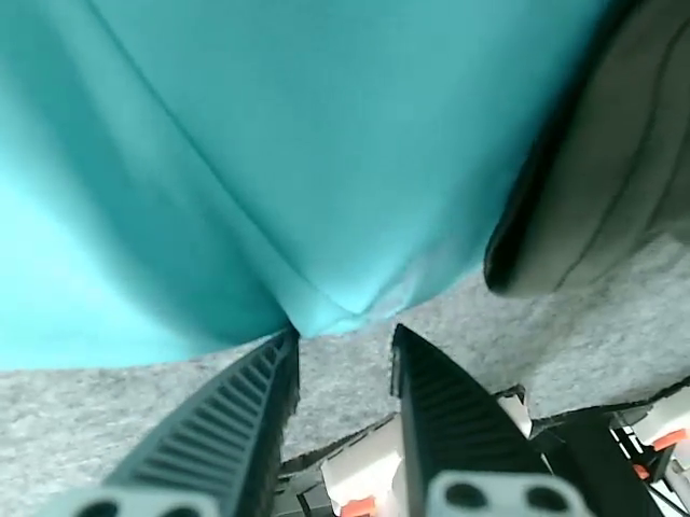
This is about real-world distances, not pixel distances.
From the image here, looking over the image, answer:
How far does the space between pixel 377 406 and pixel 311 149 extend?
0.119m

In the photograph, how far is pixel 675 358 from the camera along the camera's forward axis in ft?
0.865

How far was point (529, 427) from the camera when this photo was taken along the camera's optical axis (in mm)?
228

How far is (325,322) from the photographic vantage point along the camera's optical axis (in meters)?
0.131

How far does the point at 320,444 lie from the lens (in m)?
0.202

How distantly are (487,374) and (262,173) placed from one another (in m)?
0.133

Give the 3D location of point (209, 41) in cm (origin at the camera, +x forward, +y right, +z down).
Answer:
(7.6, -2.1, -3.4)

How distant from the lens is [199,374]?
147 millimetres

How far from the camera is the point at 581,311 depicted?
18.5cm

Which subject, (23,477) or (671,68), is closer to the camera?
(671,68)

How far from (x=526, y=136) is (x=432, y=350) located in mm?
54

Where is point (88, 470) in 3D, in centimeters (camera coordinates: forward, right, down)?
(17.5, -9.1, 7.5)

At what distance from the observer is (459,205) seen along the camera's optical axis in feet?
0.394

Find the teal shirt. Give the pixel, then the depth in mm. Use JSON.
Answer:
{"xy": [271, 161], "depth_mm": 96}

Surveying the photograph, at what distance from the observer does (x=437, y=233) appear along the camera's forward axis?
12.4 cm

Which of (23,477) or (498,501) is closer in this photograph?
(498,501)

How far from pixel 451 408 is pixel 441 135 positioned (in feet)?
0.184

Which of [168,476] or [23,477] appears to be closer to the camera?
[168,476]
